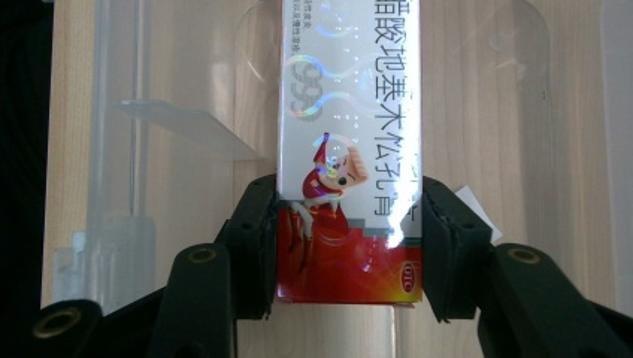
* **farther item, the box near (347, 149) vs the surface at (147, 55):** The surface at (147, 55)
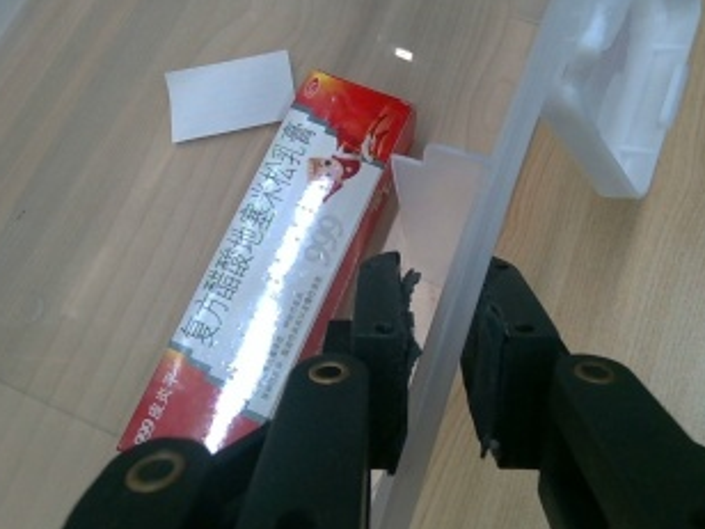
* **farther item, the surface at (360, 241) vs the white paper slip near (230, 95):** The white paper slip near (230, 95)
